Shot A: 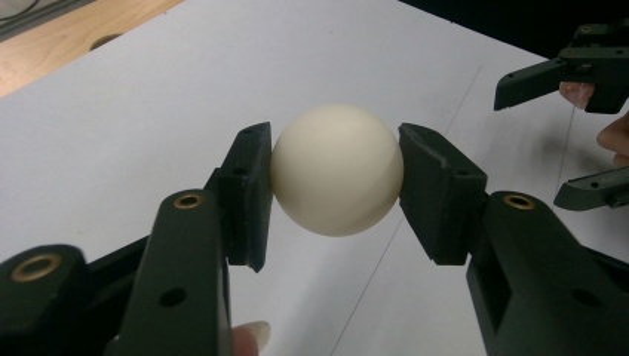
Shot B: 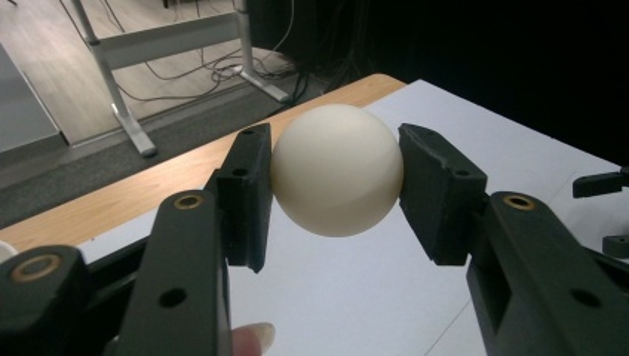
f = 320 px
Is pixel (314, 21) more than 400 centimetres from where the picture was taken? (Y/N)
N.

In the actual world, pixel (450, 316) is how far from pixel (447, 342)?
2.4 centimetres.

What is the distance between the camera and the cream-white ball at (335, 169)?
10.0 centimetres.

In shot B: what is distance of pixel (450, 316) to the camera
29.0 centimetres.

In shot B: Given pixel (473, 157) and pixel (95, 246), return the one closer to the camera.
Pixel (95, 246).

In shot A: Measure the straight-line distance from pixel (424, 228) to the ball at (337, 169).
3.1 centimetres.

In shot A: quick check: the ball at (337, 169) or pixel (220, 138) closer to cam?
The ball at (337, 169).

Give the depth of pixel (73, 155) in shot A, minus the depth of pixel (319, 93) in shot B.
-169.6 centimetres.

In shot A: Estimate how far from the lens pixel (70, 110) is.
24.2 centimetres.

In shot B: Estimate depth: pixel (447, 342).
27.3 centimetres.

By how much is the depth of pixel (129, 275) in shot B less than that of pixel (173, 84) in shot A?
19.6 centimetres.

